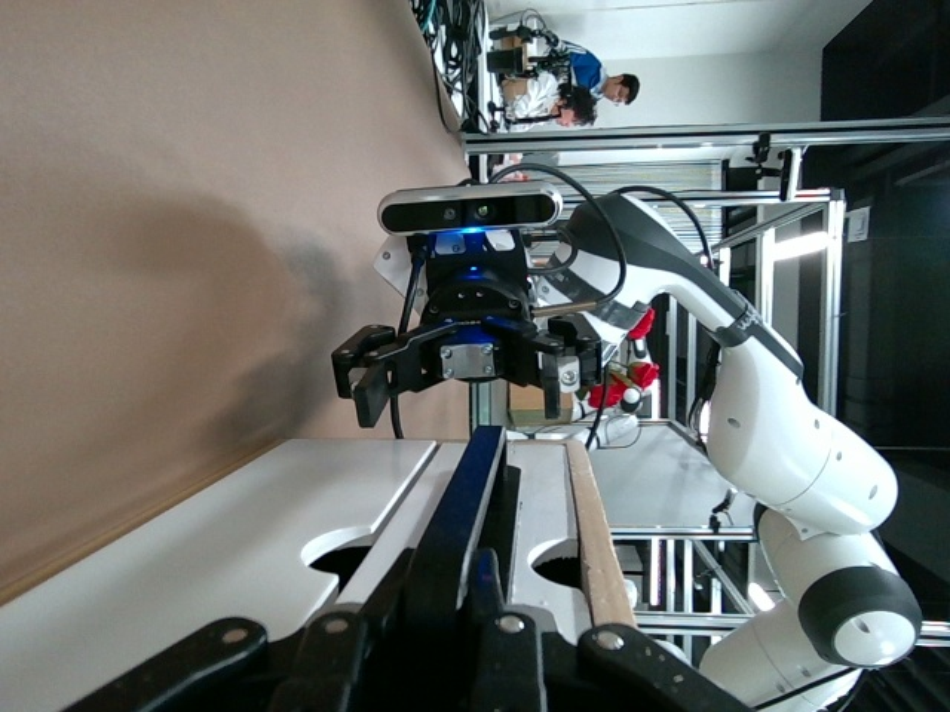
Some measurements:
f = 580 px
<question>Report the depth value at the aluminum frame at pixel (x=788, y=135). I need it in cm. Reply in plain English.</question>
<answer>Close to 126.0 cm.</answer>
